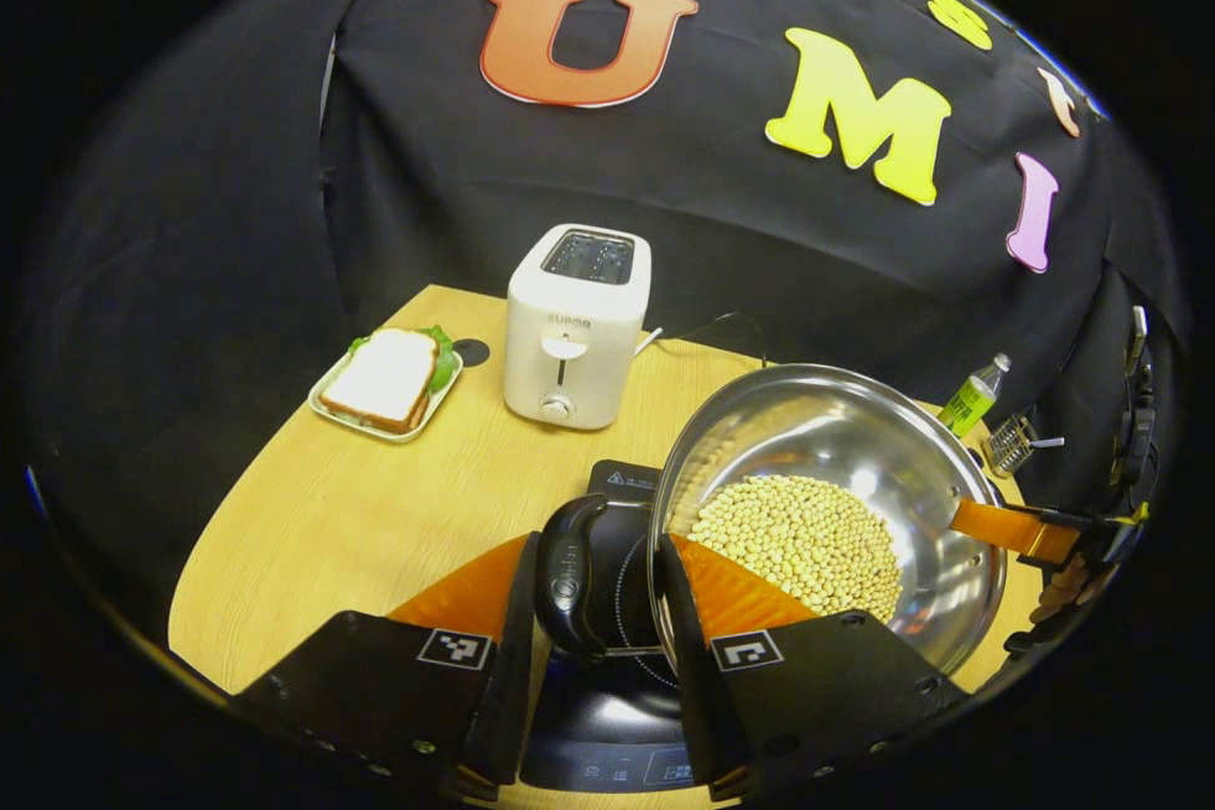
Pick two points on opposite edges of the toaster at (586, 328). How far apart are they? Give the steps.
Real size ≈ 11.0 cm
Edge pixels: (506, 313), (640, 338)
Apparent size = √((640 − 506)² + (338 − 313)²) = 136 px
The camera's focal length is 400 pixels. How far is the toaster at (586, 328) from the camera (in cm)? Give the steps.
Depth = focal length × real size ÷ apparent size = 400 × 11.0 ÷ 136 = 32.4 cm
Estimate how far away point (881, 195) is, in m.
0.466
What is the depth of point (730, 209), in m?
0.512
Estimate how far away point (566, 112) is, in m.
0.436
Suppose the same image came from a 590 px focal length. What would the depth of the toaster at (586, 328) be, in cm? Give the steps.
Depth = focal length × real size ÷ apparent size = 590 × 11.0 ÷ 136 = 47.7 cm
